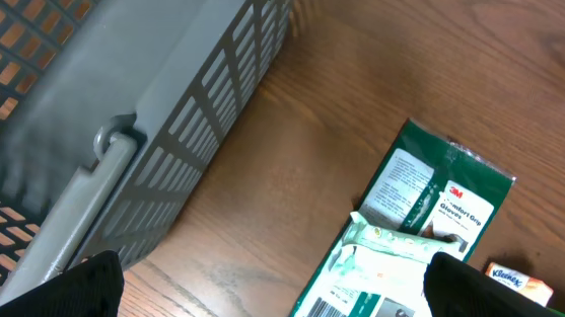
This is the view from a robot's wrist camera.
The camera is separated from the point at [519, 172] by 40.8cm.
Of the point at [288, 226] and the point at [277, 21], the more remote from the camera is the point at [288, 226].
The point at [547, 5] is at a depth of 45.4cm.
The camera depth at the point at [121, 63] is 40.3cm.
The camera sees the point at [321, 180] at a depth of 40.2cm.
